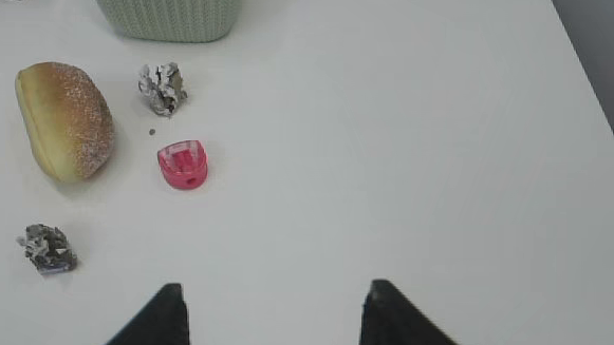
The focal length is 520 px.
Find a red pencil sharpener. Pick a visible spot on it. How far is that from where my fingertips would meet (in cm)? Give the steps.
Where the fingertips would meet: pixel (273, 296), depth ≈ 12.1 cm
Red pencil sharpener: pixel (183, 160), depth ≈ 40.7 cm
Ahead = object depth - fingertip depth = 40.7 - 12.1 = 28.6 cm
Right of the fingertips ≈ -7.3 cm
Down from the fingertips ≈ -4.6 cm
Straight-line distance = √(ahead² + right² + down²) = √(28.6² + (-7.3)² + (-4.6)²) = 29.9 cm
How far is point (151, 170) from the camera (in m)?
0.42
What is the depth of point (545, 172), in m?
0.43
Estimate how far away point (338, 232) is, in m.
0.39
